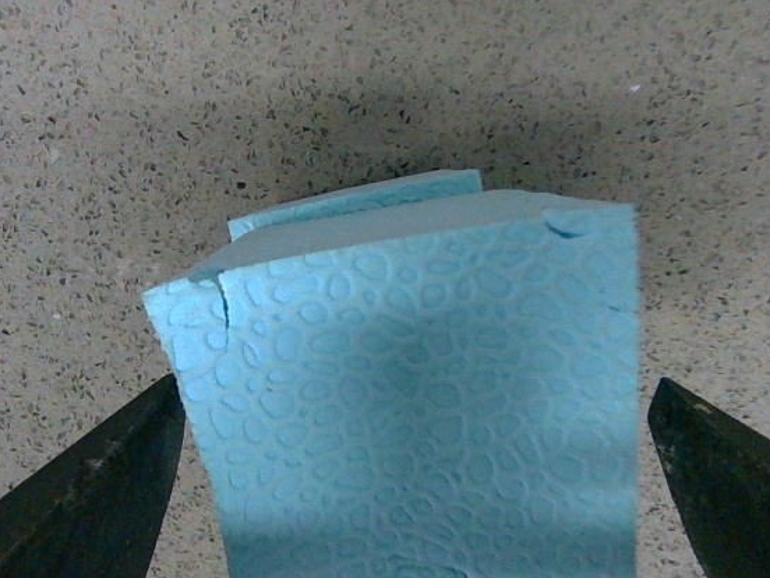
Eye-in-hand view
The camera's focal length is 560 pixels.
Judging by the wrist camera, the tool tip reaches alignment with the smooth block at [406, 376] by moving up.
The horizontal offset in the image from the tool tip to the smooth block at [406, 376] is 4 millimeters to the left.
Measured from the camera, the smooth block at [406, 376] is 71 millimeters away.
